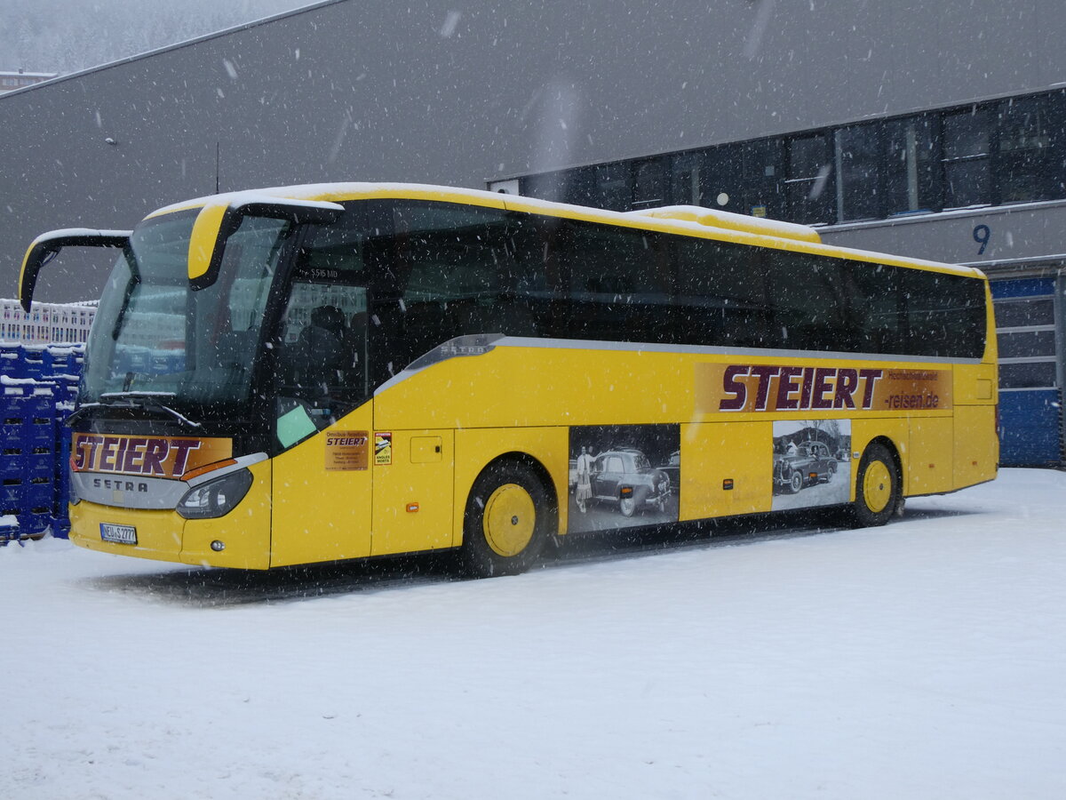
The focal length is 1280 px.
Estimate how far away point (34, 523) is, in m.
12.51
